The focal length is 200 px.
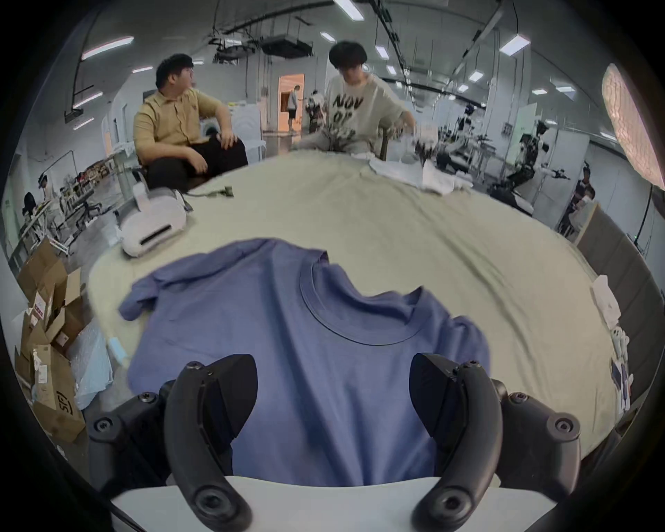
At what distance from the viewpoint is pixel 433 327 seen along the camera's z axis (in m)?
0.213

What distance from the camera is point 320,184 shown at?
53.8 cm

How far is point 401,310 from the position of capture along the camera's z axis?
227mm

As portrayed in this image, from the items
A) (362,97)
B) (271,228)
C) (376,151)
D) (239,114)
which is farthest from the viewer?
(239,114)

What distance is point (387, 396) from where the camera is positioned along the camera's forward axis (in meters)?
0.158

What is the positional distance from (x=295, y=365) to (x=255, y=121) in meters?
2.610

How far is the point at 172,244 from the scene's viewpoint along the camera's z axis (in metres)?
0.307

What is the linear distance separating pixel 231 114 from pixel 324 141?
137.6 cm

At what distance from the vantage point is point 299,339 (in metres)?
0.193

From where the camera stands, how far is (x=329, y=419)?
0.137 m

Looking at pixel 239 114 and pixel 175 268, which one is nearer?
pixel 175 268

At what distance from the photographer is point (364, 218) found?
15.90 inches

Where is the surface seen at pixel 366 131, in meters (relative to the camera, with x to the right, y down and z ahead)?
(0.216, -0.873, 1.069)

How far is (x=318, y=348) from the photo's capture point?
0.192 m

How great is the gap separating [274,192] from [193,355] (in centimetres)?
43.7

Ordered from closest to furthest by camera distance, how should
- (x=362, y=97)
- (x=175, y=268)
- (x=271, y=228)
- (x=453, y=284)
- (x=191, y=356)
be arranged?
(x=191, y=356) → (x=175, y=268) → (x=453, y=284) → (x=271, y=228) → (x=362, y=97)

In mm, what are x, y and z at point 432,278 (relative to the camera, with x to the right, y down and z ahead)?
(158, 20, 285)

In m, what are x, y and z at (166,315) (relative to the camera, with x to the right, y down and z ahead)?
(-0.210, 0.061, 0.185)

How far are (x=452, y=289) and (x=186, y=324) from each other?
0.372 metres

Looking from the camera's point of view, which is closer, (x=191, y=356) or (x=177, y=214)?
(x=191, y=356)

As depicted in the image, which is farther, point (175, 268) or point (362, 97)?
point (362, 97)

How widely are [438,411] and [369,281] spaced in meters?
0.215

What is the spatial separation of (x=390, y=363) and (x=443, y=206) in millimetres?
497
